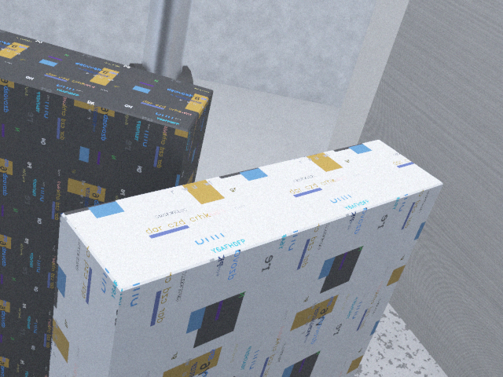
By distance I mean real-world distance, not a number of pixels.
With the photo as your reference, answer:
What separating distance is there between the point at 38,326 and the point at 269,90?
274.3 cm

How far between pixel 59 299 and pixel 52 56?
0.439 ft

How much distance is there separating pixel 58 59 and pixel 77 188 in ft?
0.231

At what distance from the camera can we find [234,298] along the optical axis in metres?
0.285

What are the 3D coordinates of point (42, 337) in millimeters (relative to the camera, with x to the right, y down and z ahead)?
(-131, 94, 392)

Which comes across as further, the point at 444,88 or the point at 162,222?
the point at 444,88

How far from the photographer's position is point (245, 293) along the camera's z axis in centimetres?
28.9

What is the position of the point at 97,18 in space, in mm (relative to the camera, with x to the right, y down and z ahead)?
(-703, -779, 2854)

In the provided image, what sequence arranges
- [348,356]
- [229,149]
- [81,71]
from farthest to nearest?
1. [229,149]
2. [348,356]
3. [81,71]

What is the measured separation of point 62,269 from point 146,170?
2.69 inches

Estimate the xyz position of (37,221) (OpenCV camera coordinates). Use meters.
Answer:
(-0.118, 0.018, 0.345)

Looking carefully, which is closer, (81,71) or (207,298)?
(207,298)

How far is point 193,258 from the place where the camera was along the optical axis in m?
0.255

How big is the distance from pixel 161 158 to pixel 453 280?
549 millimetres

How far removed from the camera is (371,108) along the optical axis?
0.879 m

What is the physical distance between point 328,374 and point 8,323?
20.9cm

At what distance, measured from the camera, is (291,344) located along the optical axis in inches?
13.85

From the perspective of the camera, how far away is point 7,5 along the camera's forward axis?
2.814 metres

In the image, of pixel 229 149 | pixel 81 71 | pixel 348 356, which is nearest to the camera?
pixel 81 71

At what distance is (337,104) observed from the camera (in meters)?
3.110

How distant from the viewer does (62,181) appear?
0.328m

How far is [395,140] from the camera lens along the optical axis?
83.7 centimetres
